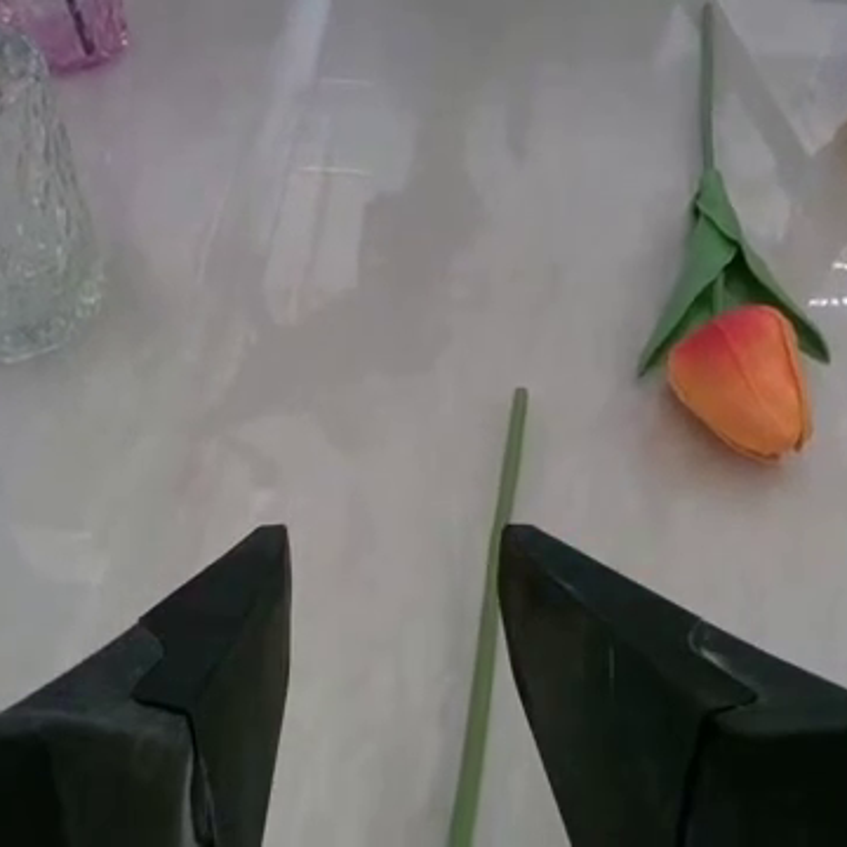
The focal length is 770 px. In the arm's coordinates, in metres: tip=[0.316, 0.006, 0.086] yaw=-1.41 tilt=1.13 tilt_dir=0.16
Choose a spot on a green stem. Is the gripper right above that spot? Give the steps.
Green stem: at (476, 728)
Going straight down, the gripper lands at: (369, 779)
Offset right in the picture ≈ 0.025 m
Offset up in the picture ≈ 0.011 m
Picture right, in the arm's axes = (cos(yaw), sin(yaw)) = (cos(-1.41), sin(-1.41)) = (0.160, -0.987)
Picture up, in the arm's axes = (-sin(yaw), cos(yaw)) = (0.987, 0.160)
Move = offset right · picture right + offset up · picture up = 0.025 · (0.160, -0.987) + 0.011 · (0.987, 0.160) = (0.015, -0.023) m
New position = tip + move = (0.316, 0.006) + (0.015, -0.023) = (0.331, -0.017) m
Distance to move = √(0.015² + (-0.023)²) = 0.027 m
Lined up (within 0.02 m)? 0.027 ≥ 0.02, so no
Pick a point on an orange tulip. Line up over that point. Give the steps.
Orange tulip: at (732, 363)
Going straight down, the gripper lands at: (369, 779)
Offset right in the picture ≈ 0.103 m
Offset up in the picture ≈ 0.098 m
Picture right, in the arm's axes = (cos(yaw), sin(yaw)) = (cos(-1.41), sin(-1.41)) = (0.160, -0.987)
Picture up, in the arm's axes = (-sin(yaw), cos(yaw)) = (0.987, 0.160)
Move = offset right · picture right + offset up · picture up = 0.103 · (0.160, -0.987) + 0.098 · (0.987, 0.160) = (0.113, -0.086) m
New position = tip + move = (0.316, 0.006) + (0.113, -0.086) = (0.429, -0.080) m
Distance to move = √(0.113² + (-0.086)²) = 0.142 m
Lined up to begin with (within 0.02 m)? 0.142 ≥ 0.02, so no
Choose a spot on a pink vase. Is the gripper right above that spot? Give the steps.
Pink vase: at (74, 36)
Going straight down, the gripper lands at: (369, 779)
Offset right in the picture ≈ -0.136 m
Offset up in the picture ≈ 0.347 m
Picture right, in the arm's axes = (cos(yaw), sin(yaw)) = (cos(-1.41), sin(-1.41)) = (0.160, -0.987)
Picture up, in the arm's axes = (-sin(yaw), cos(yaw)) = (0.987, 0.160)
Move = offset right · picture right + offset up · picture up = -0.136 · (0.160, -0.987) + 0.347 · (0.987, 0.160) = (0.321, 0.190) m
New position = tip + move = (0.316, 0.006) + (0.321, 0.190) = (0.637, 0.196) m
Distance to move = √(0.321² + 0.190²) = 0.373 m
Lined up (within 0.02 m)? 0.373 ≥ 0.02, so no
